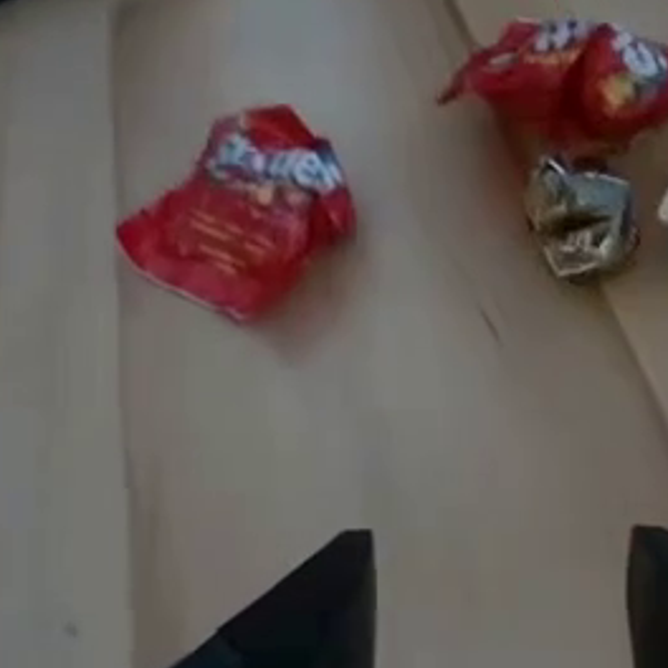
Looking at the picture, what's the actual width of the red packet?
65 mm
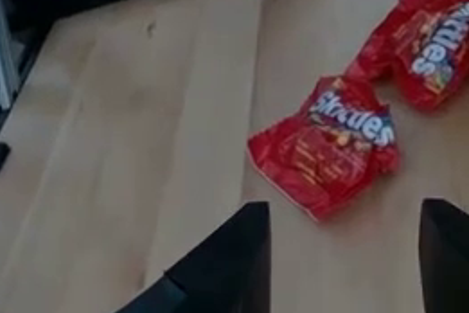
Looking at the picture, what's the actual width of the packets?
65 mm
